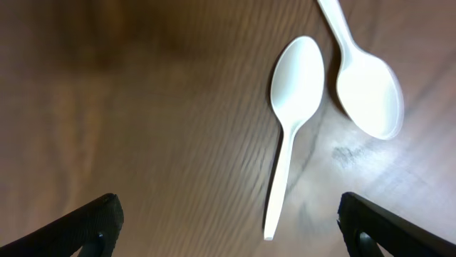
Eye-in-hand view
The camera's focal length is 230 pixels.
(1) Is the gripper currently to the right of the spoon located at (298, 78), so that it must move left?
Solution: no
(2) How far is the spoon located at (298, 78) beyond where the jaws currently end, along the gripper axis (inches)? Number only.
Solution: 3.6
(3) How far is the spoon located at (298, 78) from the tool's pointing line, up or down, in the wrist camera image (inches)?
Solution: up: 1.4
